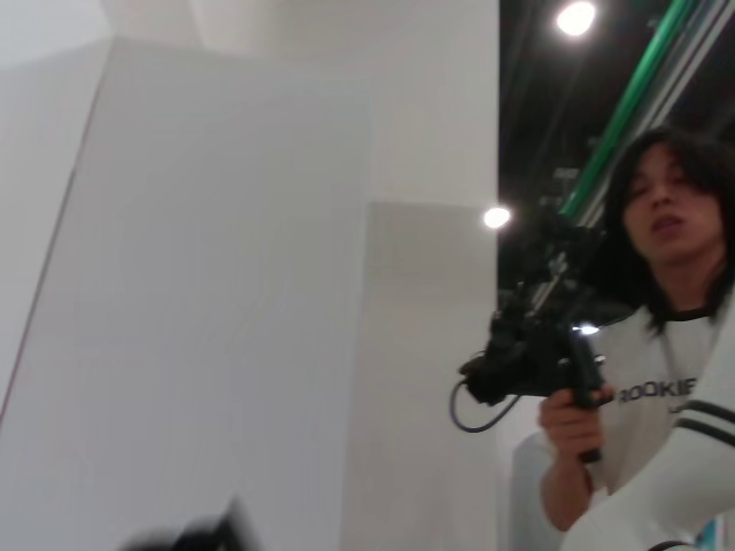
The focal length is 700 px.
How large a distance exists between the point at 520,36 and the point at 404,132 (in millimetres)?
1627

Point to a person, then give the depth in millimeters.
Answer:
(655, 346), 1111 millimeters

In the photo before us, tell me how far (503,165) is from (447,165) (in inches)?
86.53

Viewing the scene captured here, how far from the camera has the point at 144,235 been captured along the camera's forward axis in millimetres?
856

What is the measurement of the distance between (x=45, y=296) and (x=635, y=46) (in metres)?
3.18

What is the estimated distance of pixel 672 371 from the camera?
42.20 inches

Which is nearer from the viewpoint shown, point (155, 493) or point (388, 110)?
point (155, 493)

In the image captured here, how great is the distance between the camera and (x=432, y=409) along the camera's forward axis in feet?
5.64

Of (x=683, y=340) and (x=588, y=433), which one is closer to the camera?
(x=588, y=433)

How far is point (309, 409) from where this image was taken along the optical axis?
2.537 ft

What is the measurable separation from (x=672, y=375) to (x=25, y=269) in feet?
2.97

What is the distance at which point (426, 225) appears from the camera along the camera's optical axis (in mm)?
1962

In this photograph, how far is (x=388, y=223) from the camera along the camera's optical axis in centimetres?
196.8

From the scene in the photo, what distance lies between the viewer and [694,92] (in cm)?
328.6

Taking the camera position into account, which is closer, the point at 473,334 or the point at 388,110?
the point at 473,334

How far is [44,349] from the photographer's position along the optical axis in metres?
0.78

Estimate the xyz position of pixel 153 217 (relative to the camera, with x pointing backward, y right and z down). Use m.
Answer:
(-0.869, -0.255, -0.076)

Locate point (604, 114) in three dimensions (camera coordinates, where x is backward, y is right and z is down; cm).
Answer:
(-367.1, 127.5, -85.9)
